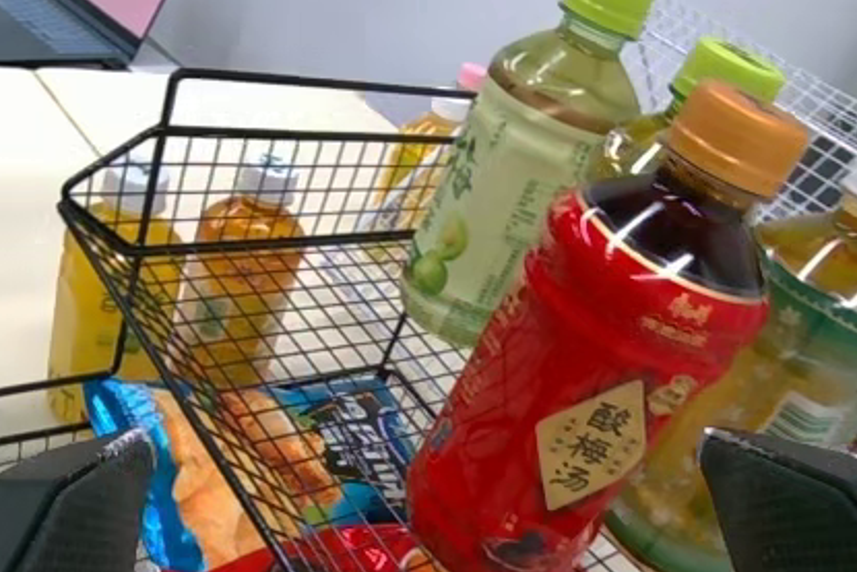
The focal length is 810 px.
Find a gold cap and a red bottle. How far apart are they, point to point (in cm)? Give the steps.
Gold cap: at (725, 133), depth: about 18.6 cm
Red bottle: at (635, 304), depth: about 18.5 cm
Offset across the image: about 4.6 cm
Depth offset = 18.6 - 18.5 = 0.1 cm
Distance = sqrt(offset across the image^2 + depth offset^2) = sqrt(4.6^2 + 0.1^2) = 4.6 cm
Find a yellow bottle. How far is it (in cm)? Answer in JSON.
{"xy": [87, 319], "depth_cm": 40.4}
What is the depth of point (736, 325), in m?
0.19
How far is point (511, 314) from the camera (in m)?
0.21
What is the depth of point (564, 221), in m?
0.20
